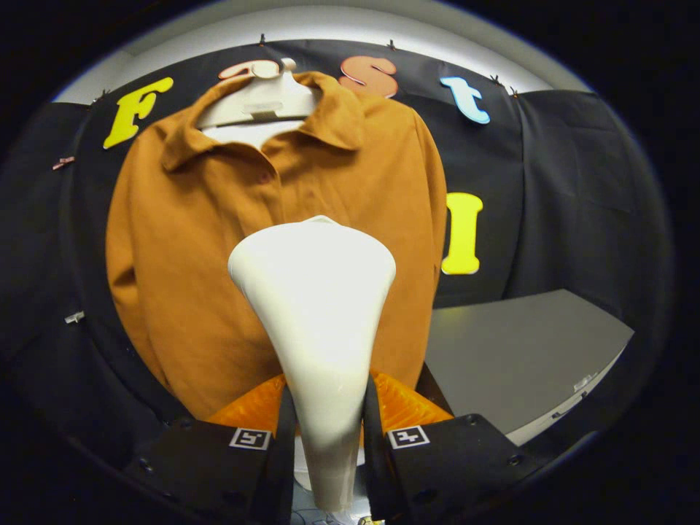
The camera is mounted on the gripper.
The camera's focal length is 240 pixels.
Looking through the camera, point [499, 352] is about 0.278m away.
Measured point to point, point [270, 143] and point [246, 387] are 0.310m apart.
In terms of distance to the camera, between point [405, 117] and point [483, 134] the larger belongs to point [483, 134].
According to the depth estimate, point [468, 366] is 0.260m from the camera.
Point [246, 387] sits 0.227m from the camera.
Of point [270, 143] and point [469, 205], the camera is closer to point [270, 143].
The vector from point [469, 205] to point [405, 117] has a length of 0.601m.
